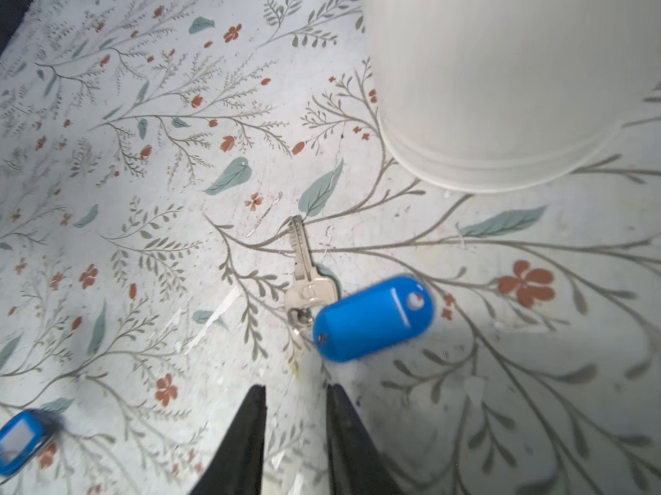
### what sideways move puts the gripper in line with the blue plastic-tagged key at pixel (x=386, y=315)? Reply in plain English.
0.036 meters to the right to line up with the blue plastic-tagged key at pixel (x=386, y=315).

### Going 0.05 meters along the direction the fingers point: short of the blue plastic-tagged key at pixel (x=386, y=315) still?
No

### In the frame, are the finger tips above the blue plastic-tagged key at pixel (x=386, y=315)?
No.

